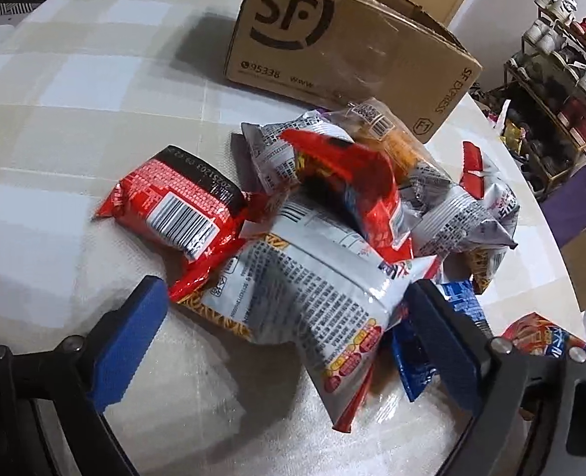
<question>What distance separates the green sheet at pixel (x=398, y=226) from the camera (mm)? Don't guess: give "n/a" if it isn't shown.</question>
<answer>n/a</answer>
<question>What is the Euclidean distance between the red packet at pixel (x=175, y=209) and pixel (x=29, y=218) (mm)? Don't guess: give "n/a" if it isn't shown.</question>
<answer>96</answer>
